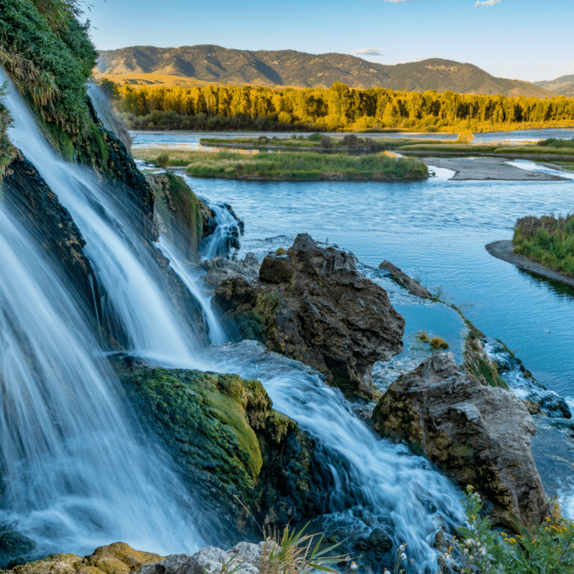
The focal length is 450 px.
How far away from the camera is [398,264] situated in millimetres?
20041

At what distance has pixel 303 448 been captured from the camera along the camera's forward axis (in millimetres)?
5588

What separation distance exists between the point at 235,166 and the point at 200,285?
3537cm

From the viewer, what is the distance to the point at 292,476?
5.30 meters

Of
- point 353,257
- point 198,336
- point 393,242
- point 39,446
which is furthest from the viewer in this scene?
point 393,242

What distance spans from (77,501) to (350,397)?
16.3 feet

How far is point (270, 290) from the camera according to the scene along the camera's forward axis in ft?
30.6

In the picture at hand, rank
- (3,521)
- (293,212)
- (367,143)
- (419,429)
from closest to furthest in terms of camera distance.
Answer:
1. (3,521)
2. (419,429)
3. (293,212)
4. (367,143)

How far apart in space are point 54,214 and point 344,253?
5.54 m

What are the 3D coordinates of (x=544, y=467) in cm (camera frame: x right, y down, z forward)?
(426, 298, 777)

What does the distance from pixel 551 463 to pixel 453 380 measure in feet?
9.22

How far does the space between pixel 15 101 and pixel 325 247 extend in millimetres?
6067

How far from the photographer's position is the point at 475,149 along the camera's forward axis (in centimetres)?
7136

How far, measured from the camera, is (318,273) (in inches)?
359

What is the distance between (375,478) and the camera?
576 centimetres

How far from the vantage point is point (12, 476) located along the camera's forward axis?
4.16m

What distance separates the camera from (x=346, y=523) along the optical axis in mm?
5227

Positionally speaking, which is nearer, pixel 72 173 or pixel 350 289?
pixel 72 173

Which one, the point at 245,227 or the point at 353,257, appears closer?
the point at 353,257

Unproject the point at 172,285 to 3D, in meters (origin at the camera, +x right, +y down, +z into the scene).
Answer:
(-2.29, -0.04, 9.01)

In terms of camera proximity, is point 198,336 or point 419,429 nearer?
point 419,429

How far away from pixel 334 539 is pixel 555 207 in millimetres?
34034

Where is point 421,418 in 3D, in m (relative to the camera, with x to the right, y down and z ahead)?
(1.88, 1.84, 6.48)
